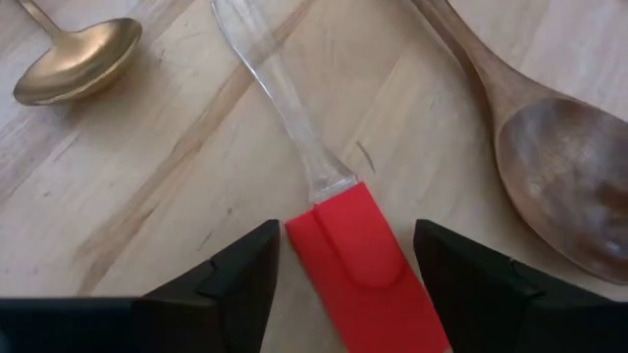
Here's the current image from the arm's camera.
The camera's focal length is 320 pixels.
If the aim is to nudge the wooden spoon at [549, 167] so it ends up nearer the red spatula at [368, 265], should the gripper contact the wooden spoon at [549, 167] on its right or left side from the camera's perspective?
Right
In the camera's view, which way, right or left, should the wooden spoon at [549, 167] be pushed to move it away from the gripper?
Right
